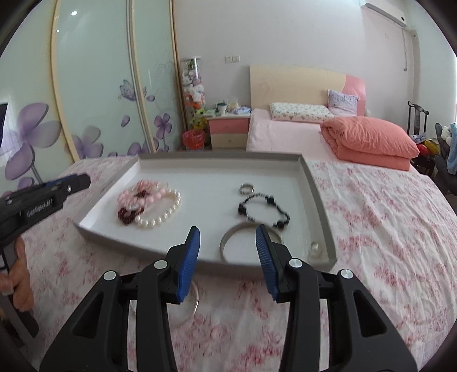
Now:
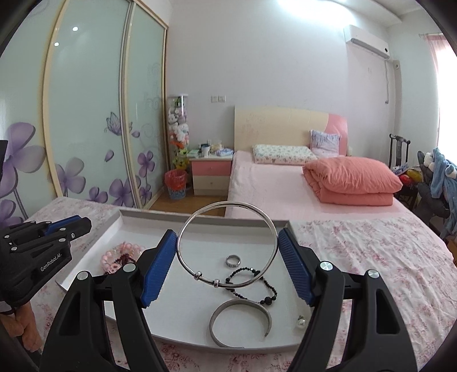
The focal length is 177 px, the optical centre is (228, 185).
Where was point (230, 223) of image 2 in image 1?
[246, 156]
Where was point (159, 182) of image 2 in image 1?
[177, 143]
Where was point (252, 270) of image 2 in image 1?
[265, 197]
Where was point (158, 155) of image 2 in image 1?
[175, 116]
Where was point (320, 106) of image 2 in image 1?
[336, 67]
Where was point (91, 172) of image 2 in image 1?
[109, 138]
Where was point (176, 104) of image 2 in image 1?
[189, 67]
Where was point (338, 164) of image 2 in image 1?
[355, 122]
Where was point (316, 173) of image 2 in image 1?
[334, 130]
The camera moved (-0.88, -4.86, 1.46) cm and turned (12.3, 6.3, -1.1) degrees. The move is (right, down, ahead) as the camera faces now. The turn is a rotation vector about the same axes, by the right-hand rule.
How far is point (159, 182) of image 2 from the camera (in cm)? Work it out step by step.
Same point in image 1: (177, 143)
Lens distortion: small
Corrected for the turn = (177, 143) rotated by (-12.3, -6.3, 1.1) degrees = (157, 180)
Disparity in x = 157 − 159 = -2 px, too small to triangulate
Estimated depth ≈ 206.3 cm
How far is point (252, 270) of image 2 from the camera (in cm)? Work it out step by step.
Same point in image 1: (265, 197)
Lens distortion: too large to triangulate
Estimated depth ≈ 21.9 cm
